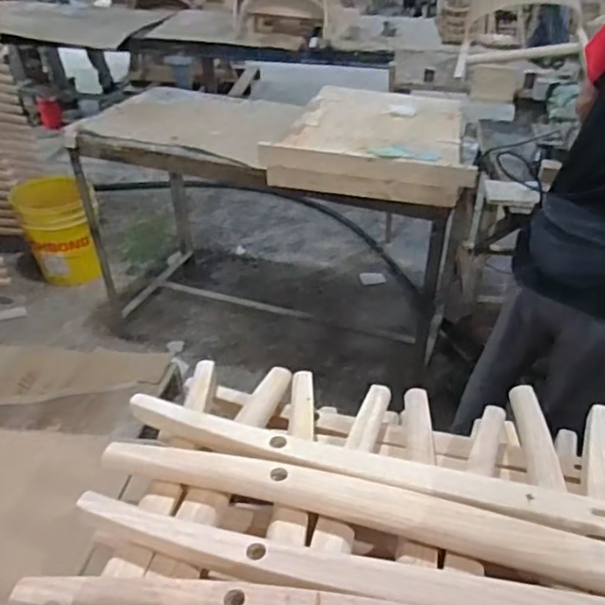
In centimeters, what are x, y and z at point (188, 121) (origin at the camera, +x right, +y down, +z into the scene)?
(-38.1, -61.1, 216.1)

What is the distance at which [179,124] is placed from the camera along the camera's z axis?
2.14 m

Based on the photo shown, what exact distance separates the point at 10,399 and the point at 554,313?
69.19 inches

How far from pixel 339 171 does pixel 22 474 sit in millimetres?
1143

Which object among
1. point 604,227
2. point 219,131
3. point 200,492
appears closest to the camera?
point 200,492

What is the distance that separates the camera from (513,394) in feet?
2.50

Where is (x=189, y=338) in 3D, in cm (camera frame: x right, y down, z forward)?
(-47.4, 16.7, 252.7)

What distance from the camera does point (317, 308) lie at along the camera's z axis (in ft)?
8.83

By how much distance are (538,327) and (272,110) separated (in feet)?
4.17

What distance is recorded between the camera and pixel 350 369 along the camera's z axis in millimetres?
2242

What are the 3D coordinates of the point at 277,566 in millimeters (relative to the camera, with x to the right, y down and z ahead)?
(-23, 243, 503)

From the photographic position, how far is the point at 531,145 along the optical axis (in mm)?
2185

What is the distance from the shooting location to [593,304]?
47.81 inches

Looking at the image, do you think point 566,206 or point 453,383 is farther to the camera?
point 453,383

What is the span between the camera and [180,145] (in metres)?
2.02

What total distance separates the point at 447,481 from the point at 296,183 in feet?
4.00

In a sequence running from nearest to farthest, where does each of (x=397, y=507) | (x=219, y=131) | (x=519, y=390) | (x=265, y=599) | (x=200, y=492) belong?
(x=265, y=599)
(x=397, y=507)
(x=200, y=492)
(x=519, y=390)
(x=219, y=131)

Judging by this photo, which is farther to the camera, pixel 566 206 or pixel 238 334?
pixel 238 334

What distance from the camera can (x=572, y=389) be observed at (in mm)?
1317

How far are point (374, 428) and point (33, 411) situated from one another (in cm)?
158.8

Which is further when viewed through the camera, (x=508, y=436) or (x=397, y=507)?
(x=508, y=436)

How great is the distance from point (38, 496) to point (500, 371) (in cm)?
110.6

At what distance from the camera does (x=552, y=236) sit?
1.18m
